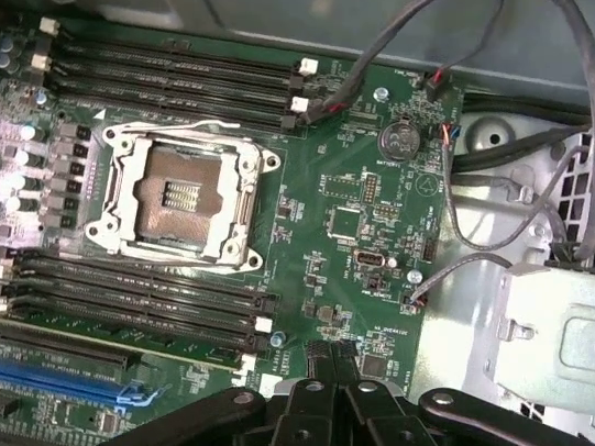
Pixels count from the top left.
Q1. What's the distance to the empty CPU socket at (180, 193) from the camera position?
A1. 245 mm

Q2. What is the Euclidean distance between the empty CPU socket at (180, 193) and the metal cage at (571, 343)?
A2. 197 mm

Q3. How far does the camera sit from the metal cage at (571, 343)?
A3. 151 mm

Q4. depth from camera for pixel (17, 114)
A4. 255 mm

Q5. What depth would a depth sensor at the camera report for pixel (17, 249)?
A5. 240 mm

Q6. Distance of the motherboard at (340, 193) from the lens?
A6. 239 mm

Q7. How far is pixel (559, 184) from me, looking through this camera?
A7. 238 mm

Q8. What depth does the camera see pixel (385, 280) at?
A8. 236 mm

